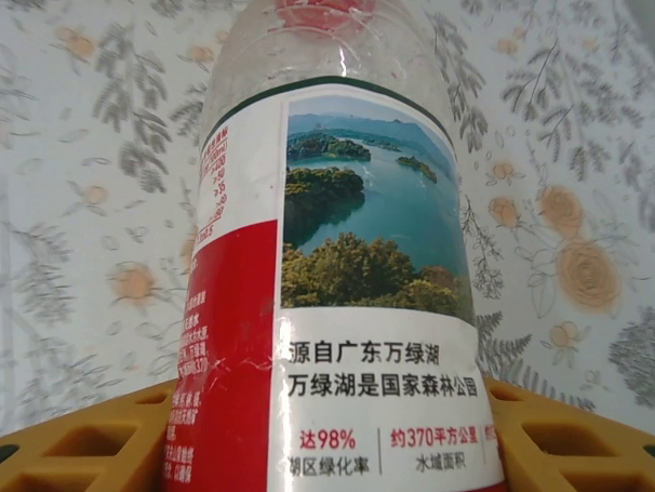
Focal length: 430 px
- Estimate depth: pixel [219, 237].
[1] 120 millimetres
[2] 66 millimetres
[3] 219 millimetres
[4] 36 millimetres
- [2]
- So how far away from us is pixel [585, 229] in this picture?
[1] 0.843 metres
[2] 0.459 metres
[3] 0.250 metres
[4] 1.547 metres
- [3]
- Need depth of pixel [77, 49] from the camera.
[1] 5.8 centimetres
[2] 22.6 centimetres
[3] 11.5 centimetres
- [2]
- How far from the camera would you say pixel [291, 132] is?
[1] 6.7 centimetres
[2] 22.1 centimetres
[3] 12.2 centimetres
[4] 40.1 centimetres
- [1]
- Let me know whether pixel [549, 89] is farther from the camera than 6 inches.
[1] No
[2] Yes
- [2]
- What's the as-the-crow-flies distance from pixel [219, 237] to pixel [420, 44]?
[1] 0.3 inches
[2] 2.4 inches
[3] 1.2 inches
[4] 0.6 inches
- [2]
